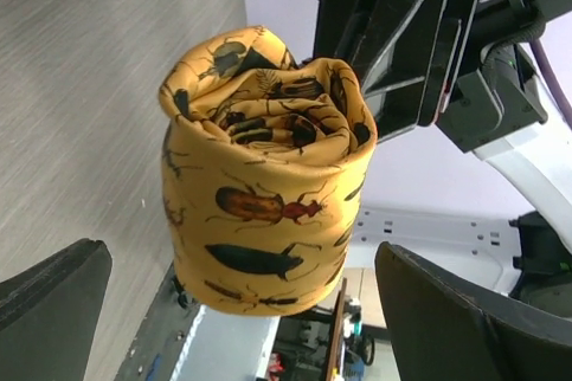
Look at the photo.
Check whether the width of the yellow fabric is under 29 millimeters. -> No.
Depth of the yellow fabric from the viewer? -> 115 millimeters.
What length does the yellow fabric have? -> 91 millimeters.
